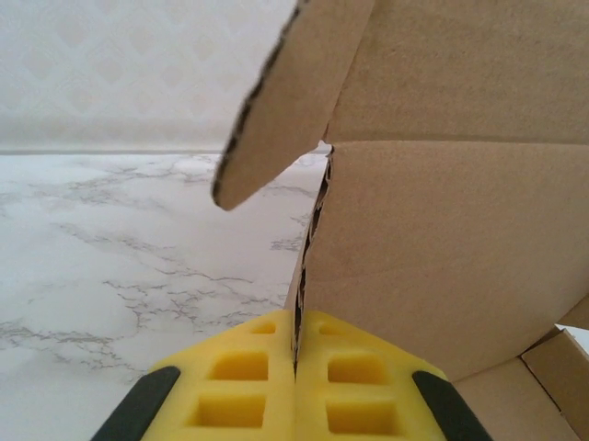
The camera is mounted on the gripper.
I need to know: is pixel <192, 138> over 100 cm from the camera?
No.

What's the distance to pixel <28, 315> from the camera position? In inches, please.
Depth: 10.1 in.

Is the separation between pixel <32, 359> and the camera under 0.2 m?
No.

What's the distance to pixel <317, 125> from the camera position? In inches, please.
2.8 in or so.

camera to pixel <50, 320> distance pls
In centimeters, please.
That's 25.8 cm.

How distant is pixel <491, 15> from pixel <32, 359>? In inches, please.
I get 11.9 in.

